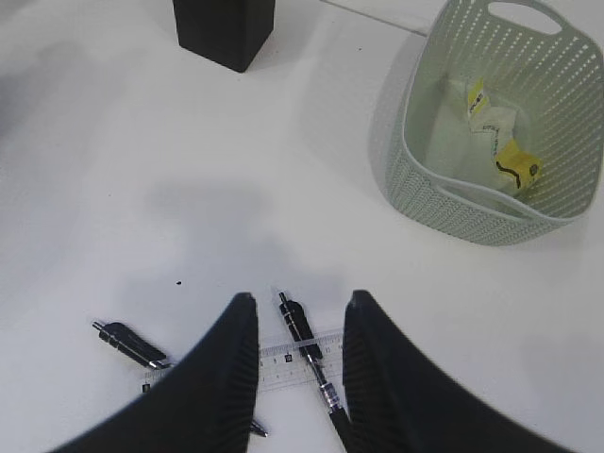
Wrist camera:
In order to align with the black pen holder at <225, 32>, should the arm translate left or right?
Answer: Left.
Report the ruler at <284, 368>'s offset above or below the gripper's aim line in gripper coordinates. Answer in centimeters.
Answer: 17.2 centimeters down.
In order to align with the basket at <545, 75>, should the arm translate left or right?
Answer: Right.
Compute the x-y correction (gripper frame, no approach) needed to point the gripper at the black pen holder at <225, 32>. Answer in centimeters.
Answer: 6.0 centimeters left, then 4.3 centimeters up.
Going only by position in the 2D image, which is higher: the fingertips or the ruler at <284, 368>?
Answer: The fingertips.
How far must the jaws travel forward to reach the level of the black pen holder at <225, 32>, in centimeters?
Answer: 35.4 centimeters.
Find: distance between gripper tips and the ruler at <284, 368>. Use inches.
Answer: 9.2 inches.
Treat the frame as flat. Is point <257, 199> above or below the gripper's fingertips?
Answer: Above.
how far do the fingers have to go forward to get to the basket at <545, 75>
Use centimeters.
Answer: 36.3 centimeters.
